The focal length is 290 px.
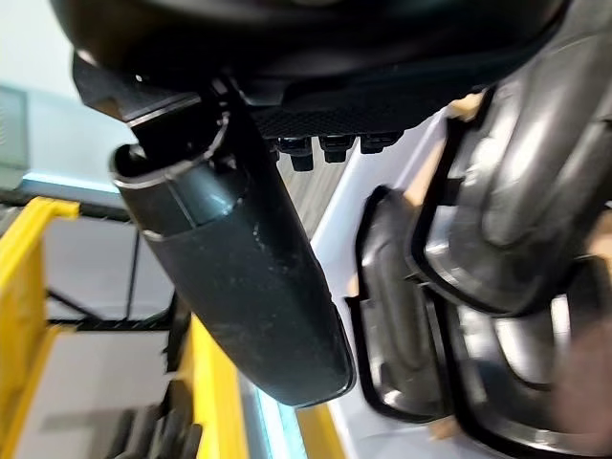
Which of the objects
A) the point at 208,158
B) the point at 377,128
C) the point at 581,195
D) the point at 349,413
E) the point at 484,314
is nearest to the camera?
the point at 208,158

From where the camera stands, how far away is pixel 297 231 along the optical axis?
0.225ft

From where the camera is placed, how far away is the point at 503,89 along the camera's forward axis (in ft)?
0.842

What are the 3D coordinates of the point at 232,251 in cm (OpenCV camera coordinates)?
(-1.5, 0.3, 6.0)

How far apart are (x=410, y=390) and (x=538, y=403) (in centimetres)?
12.9

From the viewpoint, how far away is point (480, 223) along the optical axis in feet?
0.882

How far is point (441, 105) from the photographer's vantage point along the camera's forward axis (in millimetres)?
67

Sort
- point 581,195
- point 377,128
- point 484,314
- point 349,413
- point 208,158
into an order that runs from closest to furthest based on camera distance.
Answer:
point 208,158
point 377,128
point 581,195
point 484,314
point 349,413

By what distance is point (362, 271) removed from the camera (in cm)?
44.7

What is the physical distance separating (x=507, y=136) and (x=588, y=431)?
0.244m

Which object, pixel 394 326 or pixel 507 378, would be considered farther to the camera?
pixel 394 326

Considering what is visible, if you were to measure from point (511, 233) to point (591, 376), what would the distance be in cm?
12.5

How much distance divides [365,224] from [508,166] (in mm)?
224

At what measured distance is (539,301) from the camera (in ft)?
0.799

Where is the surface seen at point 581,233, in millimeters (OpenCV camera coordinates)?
(213, -2, 221)

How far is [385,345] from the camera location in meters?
0.387

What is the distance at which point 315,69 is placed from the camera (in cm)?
5.3

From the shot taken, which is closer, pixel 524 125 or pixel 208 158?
pixel 208 158

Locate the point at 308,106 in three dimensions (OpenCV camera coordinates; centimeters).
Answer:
(0.1, -2.9, 6.5)

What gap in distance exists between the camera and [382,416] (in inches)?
14.40

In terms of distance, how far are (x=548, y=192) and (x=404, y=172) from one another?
218 mm

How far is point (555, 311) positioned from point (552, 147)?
0.137 m

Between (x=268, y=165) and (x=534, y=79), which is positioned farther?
(x=534, y=79)
